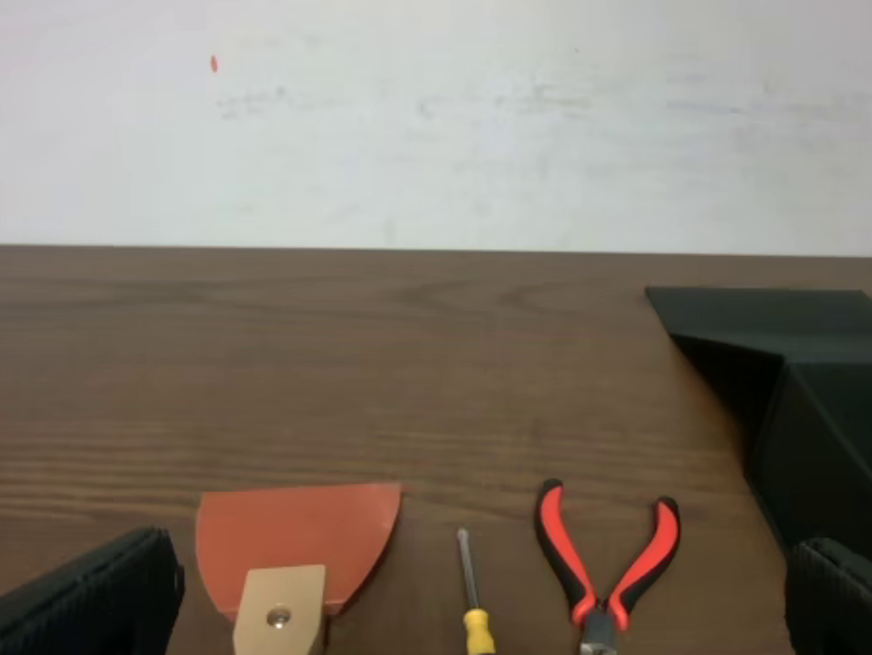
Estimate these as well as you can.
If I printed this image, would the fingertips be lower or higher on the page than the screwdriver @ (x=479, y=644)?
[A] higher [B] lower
A
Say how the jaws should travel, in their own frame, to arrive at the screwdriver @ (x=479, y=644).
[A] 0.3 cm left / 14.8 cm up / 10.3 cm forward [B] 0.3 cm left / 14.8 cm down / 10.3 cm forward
B
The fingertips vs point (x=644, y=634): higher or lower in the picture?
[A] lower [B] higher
B
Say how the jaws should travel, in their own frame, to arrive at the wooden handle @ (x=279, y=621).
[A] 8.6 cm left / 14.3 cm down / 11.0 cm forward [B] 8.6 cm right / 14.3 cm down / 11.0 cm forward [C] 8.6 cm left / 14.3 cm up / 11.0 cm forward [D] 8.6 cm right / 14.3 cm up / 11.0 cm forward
A
